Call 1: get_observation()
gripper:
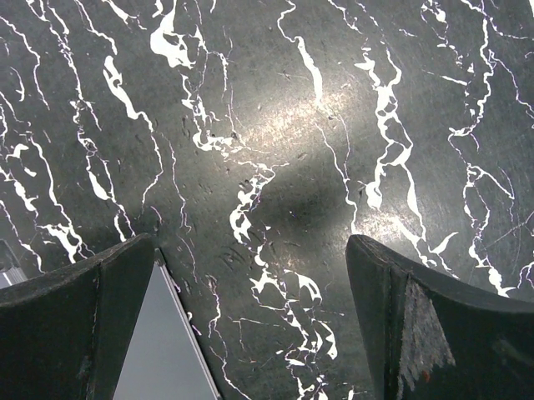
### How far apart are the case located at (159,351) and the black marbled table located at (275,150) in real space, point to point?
8.1 in

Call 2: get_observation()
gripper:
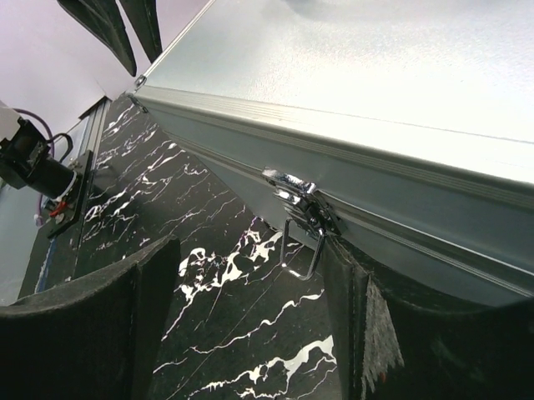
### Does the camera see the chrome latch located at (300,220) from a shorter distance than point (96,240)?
yes

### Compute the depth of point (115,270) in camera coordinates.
3.8 in

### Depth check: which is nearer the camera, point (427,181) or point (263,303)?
point (427,181)

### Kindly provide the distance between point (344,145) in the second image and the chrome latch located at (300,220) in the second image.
2.8 in

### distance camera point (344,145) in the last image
3.4 in

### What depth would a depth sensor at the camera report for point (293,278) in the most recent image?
10.1 in

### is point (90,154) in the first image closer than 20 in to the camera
yes

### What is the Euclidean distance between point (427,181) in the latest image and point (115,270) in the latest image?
3.5 in

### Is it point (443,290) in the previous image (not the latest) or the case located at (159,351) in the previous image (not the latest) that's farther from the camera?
the case located at (159,351) in the previous image (not the latest)

